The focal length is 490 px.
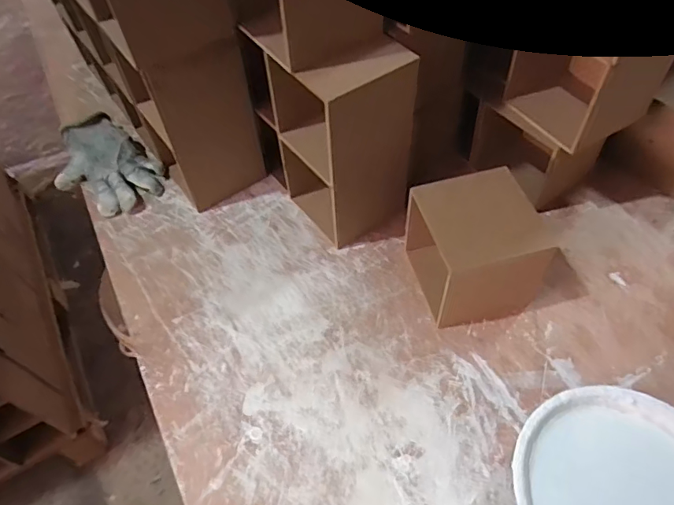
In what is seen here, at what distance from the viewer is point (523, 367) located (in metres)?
0.510

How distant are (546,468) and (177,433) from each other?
13.35 inches

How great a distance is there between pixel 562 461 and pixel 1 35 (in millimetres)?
2757

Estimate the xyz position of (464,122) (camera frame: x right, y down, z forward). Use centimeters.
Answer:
(16.4, -16.8, 63.9)

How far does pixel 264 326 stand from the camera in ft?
1.806

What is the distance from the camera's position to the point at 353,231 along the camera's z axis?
60.7cm

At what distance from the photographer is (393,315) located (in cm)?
55.3

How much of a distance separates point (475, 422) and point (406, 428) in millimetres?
67

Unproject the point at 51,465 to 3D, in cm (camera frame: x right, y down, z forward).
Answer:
(-66.0, 49.2, 114.3)

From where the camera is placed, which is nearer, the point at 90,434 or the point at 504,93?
the point at 504,93

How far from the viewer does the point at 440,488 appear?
1.459ft

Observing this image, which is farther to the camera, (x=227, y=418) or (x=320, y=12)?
(x=227, y=418)

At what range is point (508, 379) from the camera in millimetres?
504

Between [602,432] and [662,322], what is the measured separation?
7.03 inches

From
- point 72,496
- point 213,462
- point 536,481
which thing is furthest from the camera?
point 72,496

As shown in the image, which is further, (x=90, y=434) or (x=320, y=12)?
(x=90, y=434)

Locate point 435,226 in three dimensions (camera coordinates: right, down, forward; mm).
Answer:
(97, -25, 486)

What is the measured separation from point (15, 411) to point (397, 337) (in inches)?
31.76

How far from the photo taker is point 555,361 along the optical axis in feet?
1.682

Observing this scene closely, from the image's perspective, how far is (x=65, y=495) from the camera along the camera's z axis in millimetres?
1126

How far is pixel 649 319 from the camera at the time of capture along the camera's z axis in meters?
0.536

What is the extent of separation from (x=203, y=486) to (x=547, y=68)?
0.592 metres

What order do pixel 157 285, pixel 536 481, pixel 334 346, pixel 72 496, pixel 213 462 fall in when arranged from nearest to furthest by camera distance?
pixel 536 481 < pixel 213 462 < pixel 334 346 < pixel 157 285 < pixel 72 496
